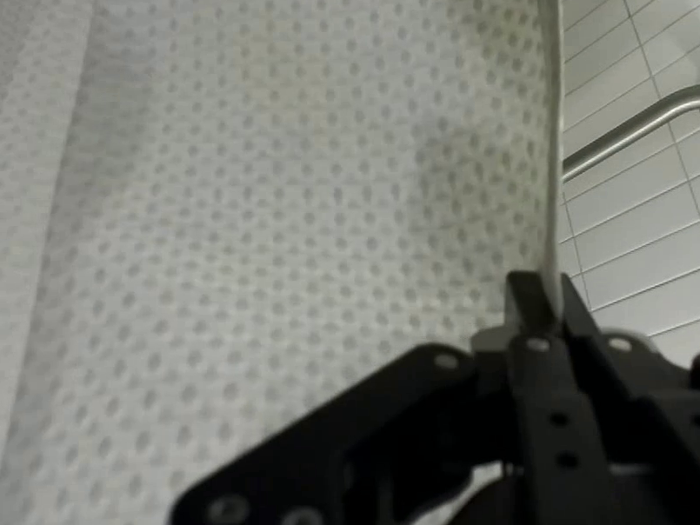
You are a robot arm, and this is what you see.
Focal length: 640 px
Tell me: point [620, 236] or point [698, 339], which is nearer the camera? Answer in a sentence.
Point [698, 339] sits closer.

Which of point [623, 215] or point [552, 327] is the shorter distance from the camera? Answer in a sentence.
The closer one is point [552, 327].

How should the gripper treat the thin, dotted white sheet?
Hold its edge gently, without tearing it

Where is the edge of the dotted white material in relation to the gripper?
It is between the gripper's black jaws.

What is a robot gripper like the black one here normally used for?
Grasping and holding things

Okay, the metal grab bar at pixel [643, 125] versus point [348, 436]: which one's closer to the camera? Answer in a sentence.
Point [348, 436] is nearer the lens.

